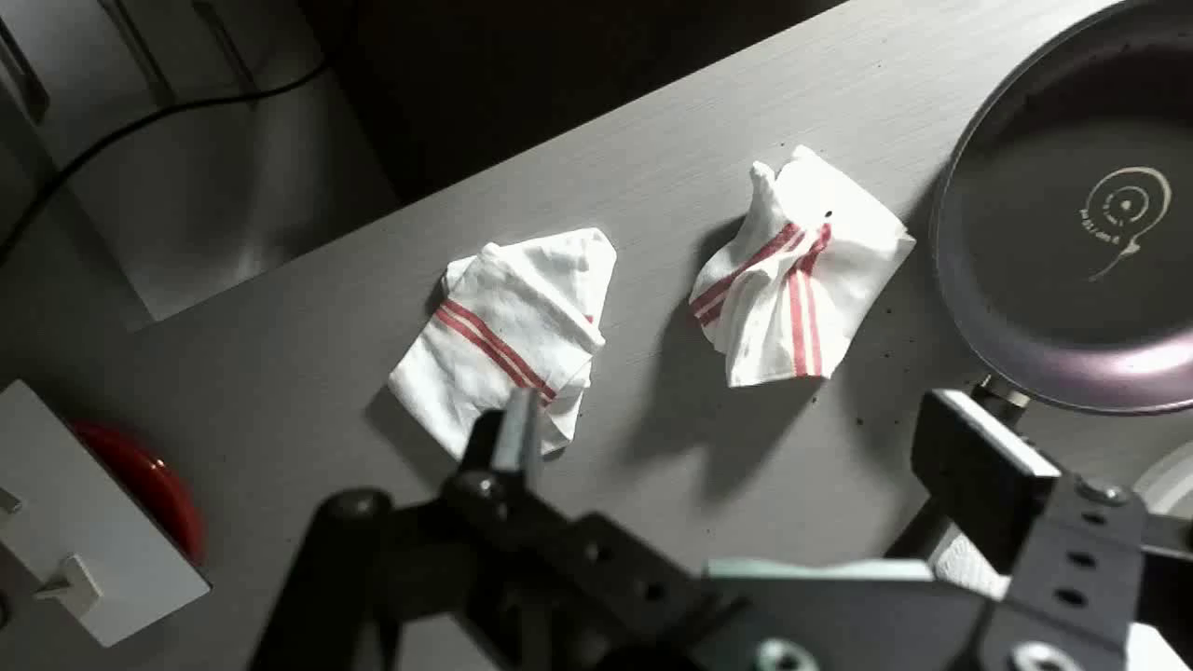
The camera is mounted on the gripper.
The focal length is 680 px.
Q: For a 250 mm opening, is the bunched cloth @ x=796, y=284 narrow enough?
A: Yes
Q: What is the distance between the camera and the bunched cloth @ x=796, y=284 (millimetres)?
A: 554
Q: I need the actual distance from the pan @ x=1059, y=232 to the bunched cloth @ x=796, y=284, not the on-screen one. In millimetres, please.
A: 215
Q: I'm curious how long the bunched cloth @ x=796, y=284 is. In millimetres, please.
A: 192
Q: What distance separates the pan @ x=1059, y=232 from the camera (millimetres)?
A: 551
